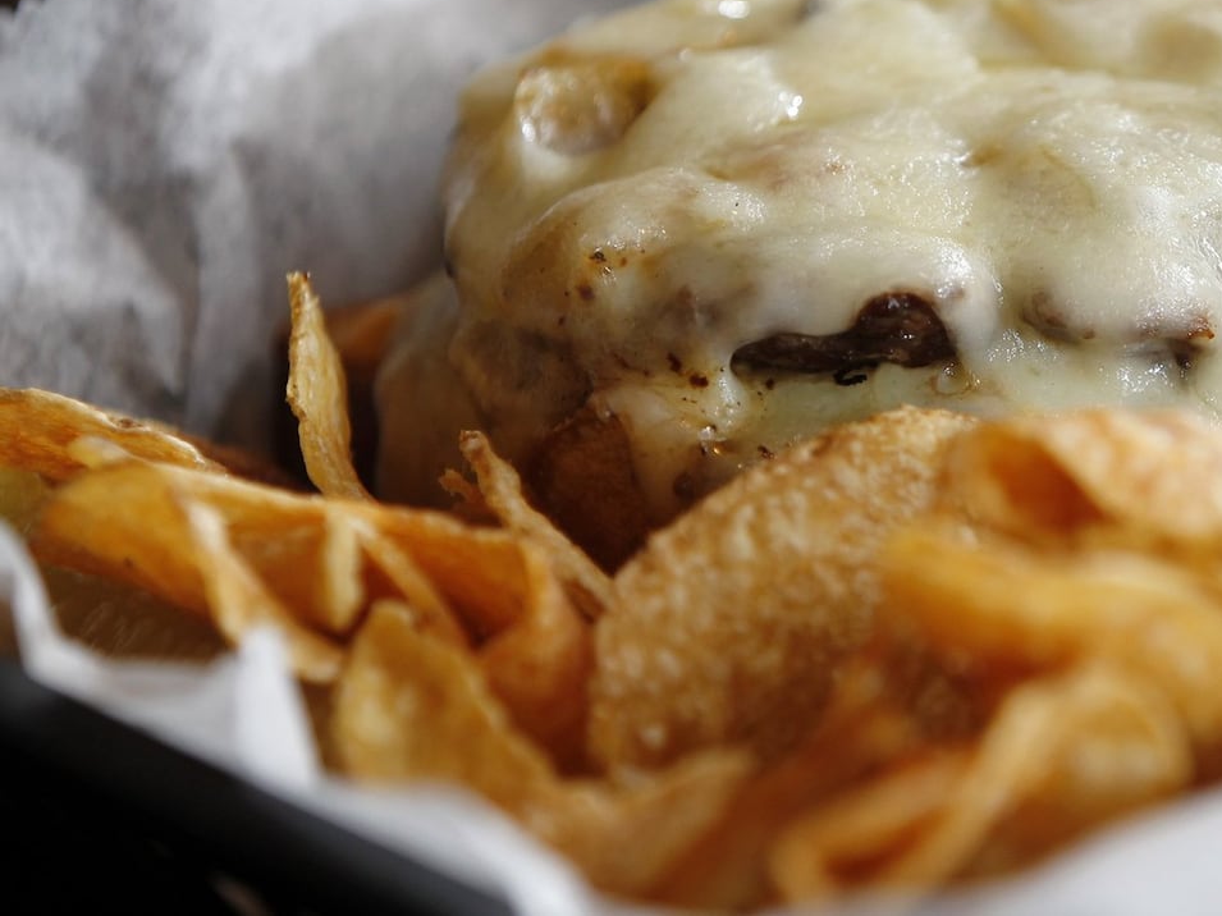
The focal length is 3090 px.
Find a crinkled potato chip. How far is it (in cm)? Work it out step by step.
Location: (328, 575)
Edge pixels: (50, 497), (586, 645)
Span in the image = √((586 - 50)² + (645 - 497)²) = 556 px
True span ≈ 4.2 cm
Distance from the camera = focal length · true span / span in the image = 3090 · 4.2 / 556 = 23.3 cm
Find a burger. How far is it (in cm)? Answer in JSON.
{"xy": [951, 205], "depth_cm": 25.9}
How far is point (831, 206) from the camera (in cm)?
25.7
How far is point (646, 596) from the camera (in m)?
0.23
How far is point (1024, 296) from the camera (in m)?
0.25
